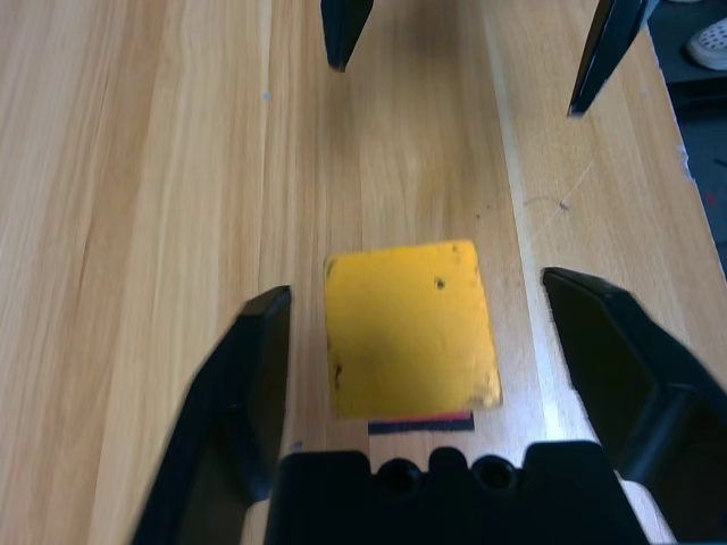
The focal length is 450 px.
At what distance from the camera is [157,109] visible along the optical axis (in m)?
0.290

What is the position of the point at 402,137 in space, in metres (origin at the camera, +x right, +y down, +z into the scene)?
(0.021, -0.079, 0.257)

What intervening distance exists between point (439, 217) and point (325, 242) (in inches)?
2.46

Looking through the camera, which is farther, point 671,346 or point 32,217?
point 32,217

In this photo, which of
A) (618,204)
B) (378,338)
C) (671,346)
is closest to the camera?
(671,346)

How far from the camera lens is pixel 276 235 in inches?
9.83

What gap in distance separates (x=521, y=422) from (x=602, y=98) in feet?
0.591

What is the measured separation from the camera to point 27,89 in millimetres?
312

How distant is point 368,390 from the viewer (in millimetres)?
125

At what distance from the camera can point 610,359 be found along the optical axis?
0.089 meters

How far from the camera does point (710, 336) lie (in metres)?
0.202

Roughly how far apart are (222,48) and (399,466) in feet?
1.023

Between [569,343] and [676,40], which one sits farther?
[676,40]

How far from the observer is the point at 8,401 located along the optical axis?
0.240 metres

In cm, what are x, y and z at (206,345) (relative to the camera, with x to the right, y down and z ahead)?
(-8.4, 3.7, 23.5)

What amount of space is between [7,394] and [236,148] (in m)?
0.187

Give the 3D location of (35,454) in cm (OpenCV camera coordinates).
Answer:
(-17.0, 9.3, 22.9)

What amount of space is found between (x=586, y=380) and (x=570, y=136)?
18.3cm

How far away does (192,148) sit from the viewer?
276 millimetres

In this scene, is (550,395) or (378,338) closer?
(378,338)

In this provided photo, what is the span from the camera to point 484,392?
0.395 feet

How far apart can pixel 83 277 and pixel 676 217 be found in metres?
0.321

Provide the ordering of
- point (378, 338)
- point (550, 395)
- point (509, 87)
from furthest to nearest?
point (509, 87)
point (550, 395)
point (378, 338)
